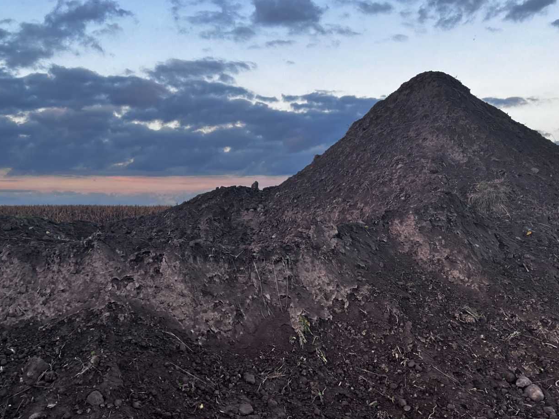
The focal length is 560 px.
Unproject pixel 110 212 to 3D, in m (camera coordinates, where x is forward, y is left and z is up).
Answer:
(27.06, 7.77, -0.19)

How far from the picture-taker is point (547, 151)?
11.8 m

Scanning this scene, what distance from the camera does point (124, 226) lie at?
48.5 feet

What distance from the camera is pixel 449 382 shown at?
210 inches

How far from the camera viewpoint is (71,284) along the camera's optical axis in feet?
19.9

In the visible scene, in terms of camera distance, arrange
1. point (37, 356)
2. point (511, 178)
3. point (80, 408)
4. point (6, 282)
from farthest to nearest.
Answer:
1. point (511, 178)
2. point (6, 282)
3. point (37, 356)
4. point (80, 408)

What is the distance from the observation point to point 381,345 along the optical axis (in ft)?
19.0

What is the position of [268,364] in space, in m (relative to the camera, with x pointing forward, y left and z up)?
(5.55, 0.11, -1.54)

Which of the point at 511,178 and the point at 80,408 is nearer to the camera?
the point at 80,408

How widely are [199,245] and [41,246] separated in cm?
176

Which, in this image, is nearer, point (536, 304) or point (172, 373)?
point (172, 373)

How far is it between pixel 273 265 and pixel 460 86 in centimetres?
889

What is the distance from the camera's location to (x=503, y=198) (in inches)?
377

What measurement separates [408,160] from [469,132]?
1.55 m

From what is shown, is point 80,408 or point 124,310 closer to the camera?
point 80,408

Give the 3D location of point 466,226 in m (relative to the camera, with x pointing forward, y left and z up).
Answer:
(7.85, -2.68, -0.24)

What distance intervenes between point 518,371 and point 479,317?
81 cm

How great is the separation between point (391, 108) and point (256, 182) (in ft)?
12.2

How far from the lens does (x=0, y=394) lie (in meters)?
4.93

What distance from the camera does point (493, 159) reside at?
35.3 ft

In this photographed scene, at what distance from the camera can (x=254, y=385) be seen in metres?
5.24

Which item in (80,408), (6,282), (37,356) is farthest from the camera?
(6,282)

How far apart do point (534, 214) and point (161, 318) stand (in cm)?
670
